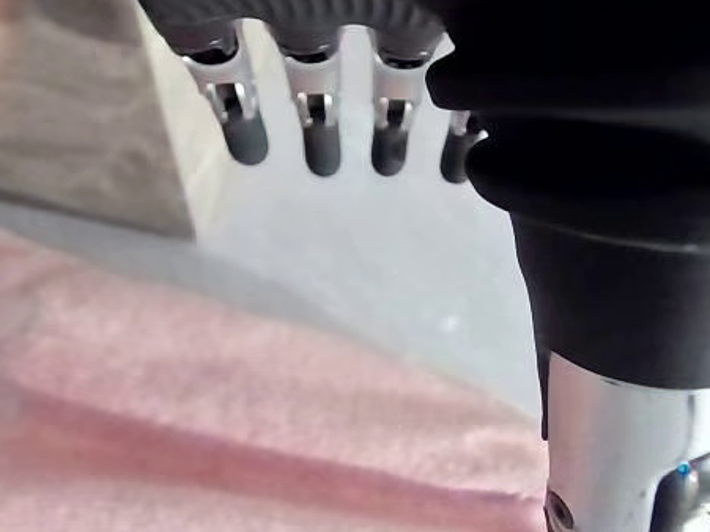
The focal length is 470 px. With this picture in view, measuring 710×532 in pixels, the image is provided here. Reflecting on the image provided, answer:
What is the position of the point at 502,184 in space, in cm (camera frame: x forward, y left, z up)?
(6.5, -2.0, 1.1)

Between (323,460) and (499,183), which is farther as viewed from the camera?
(323,460)

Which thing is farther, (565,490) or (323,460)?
(323,460)

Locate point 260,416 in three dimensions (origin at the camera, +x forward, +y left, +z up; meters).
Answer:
(0.231, 0.046, -0.073)

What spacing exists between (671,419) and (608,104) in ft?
0.142

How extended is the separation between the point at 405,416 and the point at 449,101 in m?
0.195

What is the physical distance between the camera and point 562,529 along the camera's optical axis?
96mm

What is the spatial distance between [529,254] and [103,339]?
0.724 feet

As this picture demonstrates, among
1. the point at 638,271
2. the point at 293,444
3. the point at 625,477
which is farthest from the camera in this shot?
the point at 293,444

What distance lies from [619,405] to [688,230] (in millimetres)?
30

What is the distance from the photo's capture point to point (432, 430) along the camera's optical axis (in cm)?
23.6

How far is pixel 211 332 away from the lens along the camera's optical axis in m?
0.240

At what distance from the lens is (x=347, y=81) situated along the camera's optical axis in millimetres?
437

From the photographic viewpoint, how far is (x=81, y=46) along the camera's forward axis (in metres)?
0.188

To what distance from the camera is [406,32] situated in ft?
0.298

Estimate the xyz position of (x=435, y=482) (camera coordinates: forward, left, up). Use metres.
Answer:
(0.233, -0.039, -0.106)

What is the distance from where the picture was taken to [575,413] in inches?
3.03

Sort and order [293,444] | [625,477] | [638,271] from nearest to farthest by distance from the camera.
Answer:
[638,271], [625,477], [293,444]

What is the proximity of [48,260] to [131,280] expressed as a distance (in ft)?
0.140

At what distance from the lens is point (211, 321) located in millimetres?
243

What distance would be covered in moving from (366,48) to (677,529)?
1.507 ft

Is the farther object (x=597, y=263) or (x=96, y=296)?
(x=96, y=296)

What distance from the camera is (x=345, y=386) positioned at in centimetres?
24.0
